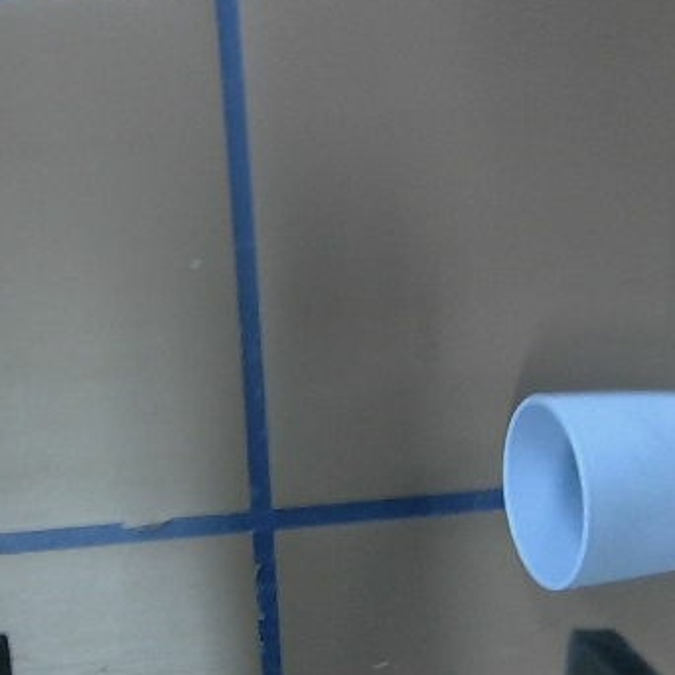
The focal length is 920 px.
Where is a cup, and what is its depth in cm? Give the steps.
Location: (624, 482)
Endpoints: (663, 393), (663, 571)
Size in the image = 571 - 393 = 178 px
Actual size ≈ 7.2 cm
Depth = focal length · actual size / size in the image = 920 · 7.2 / 178 = 37.2 cm
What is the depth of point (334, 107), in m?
0.39
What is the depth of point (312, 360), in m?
0.41
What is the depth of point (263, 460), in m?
0.41
